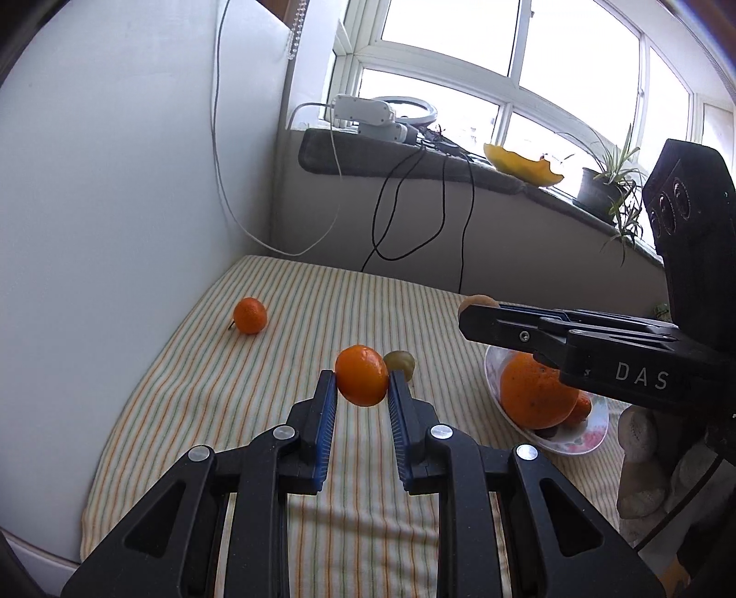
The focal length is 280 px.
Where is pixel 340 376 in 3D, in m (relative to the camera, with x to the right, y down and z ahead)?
(-0.009, 0.030, 0.117)

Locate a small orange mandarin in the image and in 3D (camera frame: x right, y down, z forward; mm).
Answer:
[361, 375], at (0, 28, 113)

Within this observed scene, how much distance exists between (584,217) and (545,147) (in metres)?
0.873

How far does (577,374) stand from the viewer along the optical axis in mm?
66

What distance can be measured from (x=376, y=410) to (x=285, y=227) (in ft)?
1.349

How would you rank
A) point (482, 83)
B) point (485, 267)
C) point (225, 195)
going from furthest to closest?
point (482, 83) → point (485, 267) → point (225, 195)

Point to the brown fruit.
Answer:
(479, 301)

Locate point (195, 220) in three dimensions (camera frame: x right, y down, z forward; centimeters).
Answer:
(-18.5, -9.4, 26.4)

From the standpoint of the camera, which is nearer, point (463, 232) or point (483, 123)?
point (463, 232)

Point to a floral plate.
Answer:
(594, 437)

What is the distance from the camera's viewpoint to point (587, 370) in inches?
2.52

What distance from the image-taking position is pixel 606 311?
23.27 inches

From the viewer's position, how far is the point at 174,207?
218mm

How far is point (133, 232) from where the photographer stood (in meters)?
0.169

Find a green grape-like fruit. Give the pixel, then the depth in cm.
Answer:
(400, 361), 25.7 cm

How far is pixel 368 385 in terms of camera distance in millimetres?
113

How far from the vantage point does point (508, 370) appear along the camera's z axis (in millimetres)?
214

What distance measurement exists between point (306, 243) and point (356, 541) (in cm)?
49.2

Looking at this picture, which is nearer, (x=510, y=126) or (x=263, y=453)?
(x=263, y=453)

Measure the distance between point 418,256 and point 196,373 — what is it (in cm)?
43.5

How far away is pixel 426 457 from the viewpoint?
7.1cm
